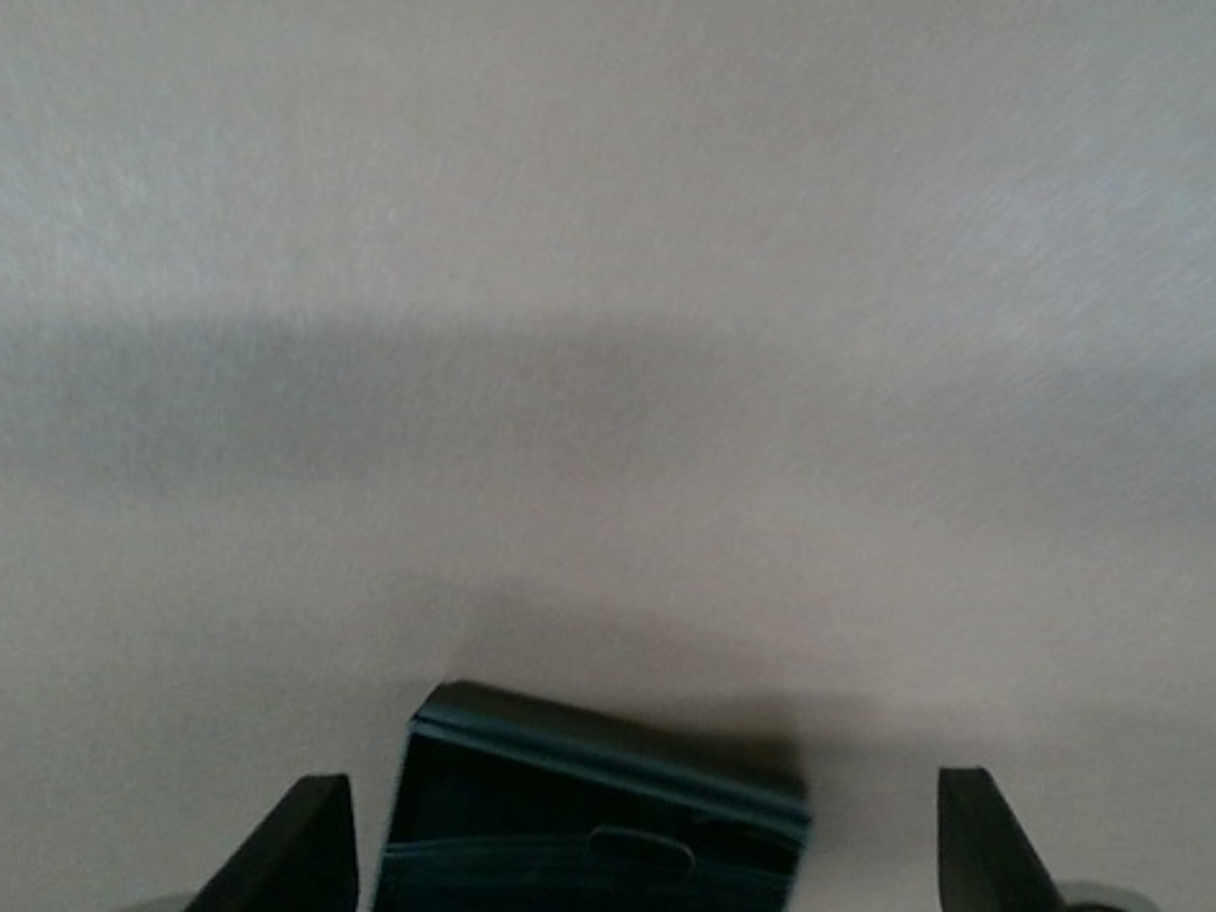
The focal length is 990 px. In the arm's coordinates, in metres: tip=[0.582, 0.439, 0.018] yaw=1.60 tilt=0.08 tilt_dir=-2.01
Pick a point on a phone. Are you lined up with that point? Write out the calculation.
Phone: at (584, 887)
Where the gripper would land: (648, 784)
Error right in the image ≈ -0.012 m
Error up in the image ≈ -0.019 m
Image right, in the arm's axes = (cos(yaw), sin(yaw)) = (cos(1.60), sin(1.60)) = (-0.029, 1.000)
Image up, in the arm's axes = (-sin(yaw), cos(yaw)) = (-1.000, -0.029)
Move = error right × image right + error up × image up = -0.012 × (-0.029, 1.000) + (-0.019) × (-1.000, -0.029) = (0.019, -0.011) m
Target = tip + move = (0.582, 0.439) + (0.019, -0.011) = (0.601, 0.428) m
Distance to move = √(0.019² + (-0.011)²) = 0.022 m
Lined up (within 0.02 m)? 0.022 ≥ 0.02, so no
